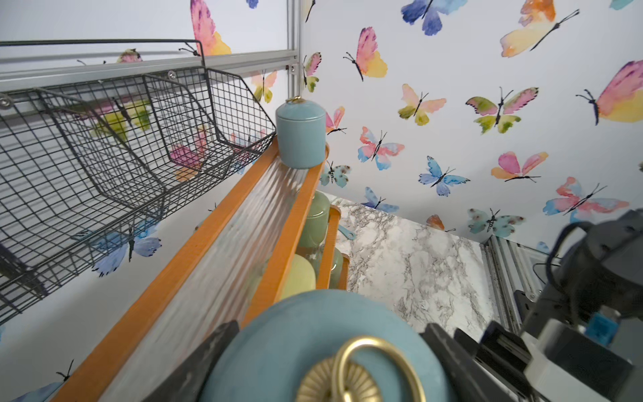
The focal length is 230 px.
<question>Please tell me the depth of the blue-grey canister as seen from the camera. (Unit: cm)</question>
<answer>about 32.2 cm</answer>
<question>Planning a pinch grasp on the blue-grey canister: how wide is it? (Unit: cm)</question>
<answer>about 7.4 cm</answer>
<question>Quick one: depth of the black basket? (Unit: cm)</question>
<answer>about 42.7 cm</answer>
